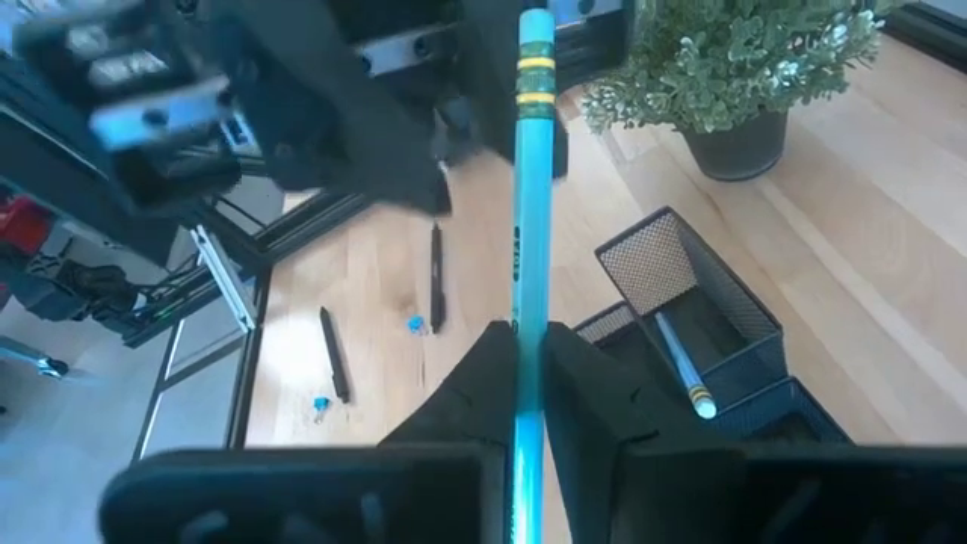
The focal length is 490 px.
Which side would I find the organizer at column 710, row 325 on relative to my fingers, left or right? right
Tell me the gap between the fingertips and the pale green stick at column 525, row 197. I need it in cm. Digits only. 3.8
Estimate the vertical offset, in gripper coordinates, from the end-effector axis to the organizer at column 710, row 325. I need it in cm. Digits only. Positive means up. -9.6
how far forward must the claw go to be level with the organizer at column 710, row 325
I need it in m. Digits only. 0.204
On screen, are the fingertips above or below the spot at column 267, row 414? above
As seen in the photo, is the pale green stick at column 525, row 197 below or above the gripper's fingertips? above
